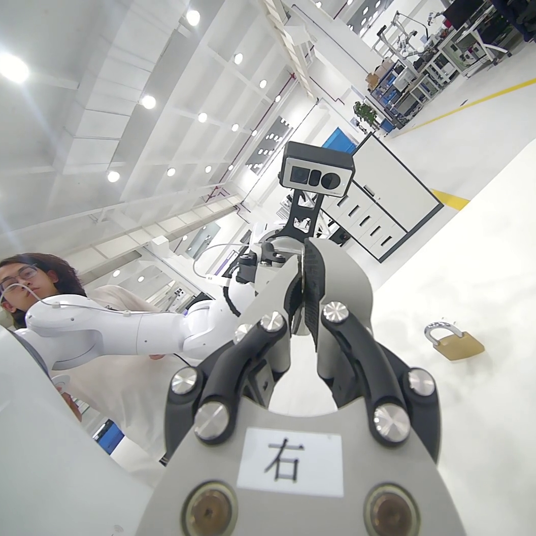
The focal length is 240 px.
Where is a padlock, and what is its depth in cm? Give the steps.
Position in the image: (454, 344)
Endpoints: (430, 324), (471, 356)
Size in the image = √((471 - 430)² + (356 - 324)²) = 52 px
True size ≈ 5.5 cm
Distance from the camera = focal length · true size / size in the image = 240 · 5.5 / 52 = 25.4 cm
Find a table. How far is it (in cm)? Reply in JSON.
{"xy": [526, 243], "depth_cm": 29.0}
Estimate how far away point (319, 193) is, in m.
0.237
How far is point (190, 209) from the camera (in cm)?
581.9
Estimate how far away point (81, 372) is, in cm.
79.4
